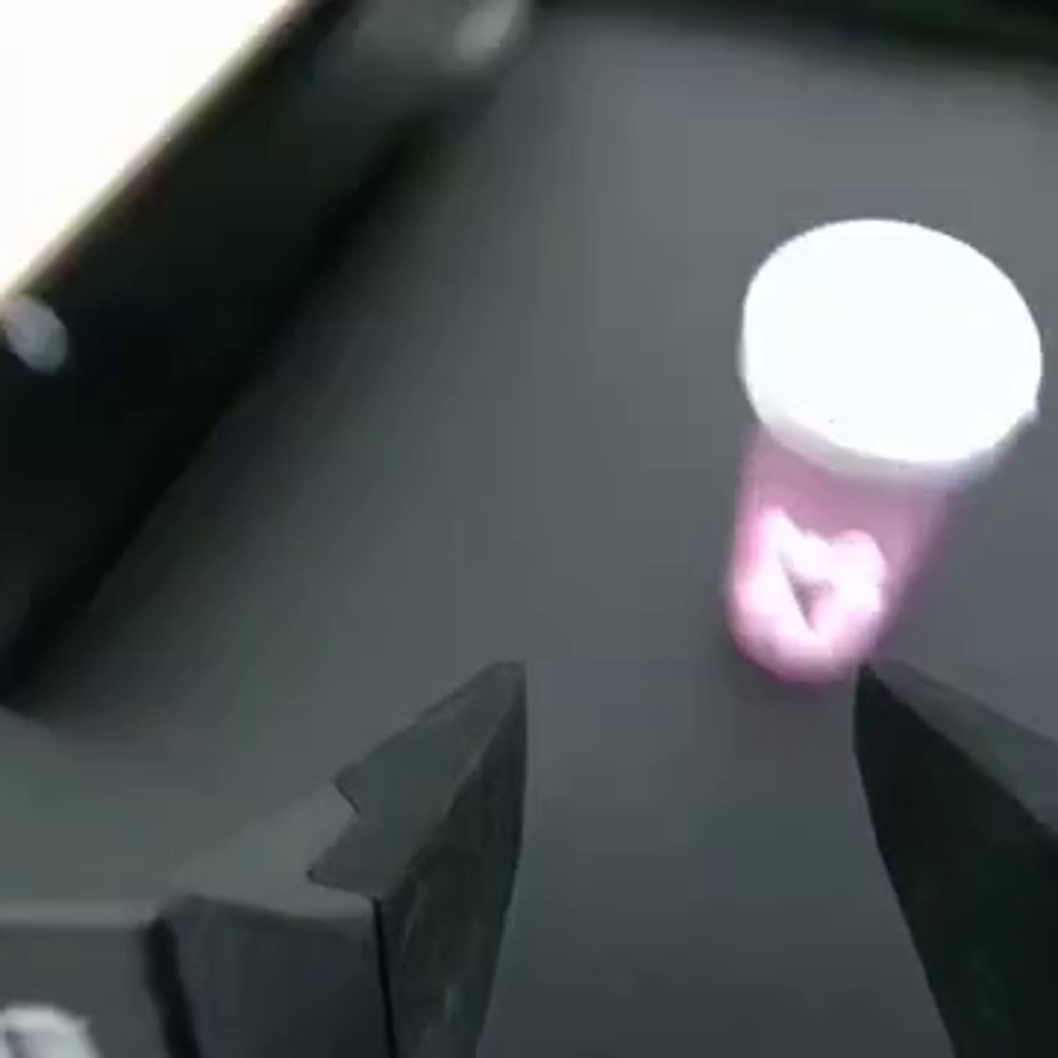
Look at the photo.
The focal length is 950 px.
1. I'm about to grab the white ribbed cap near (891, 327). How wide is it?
About 27 mm
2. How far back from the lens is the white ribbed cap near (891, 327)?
About 88 mm
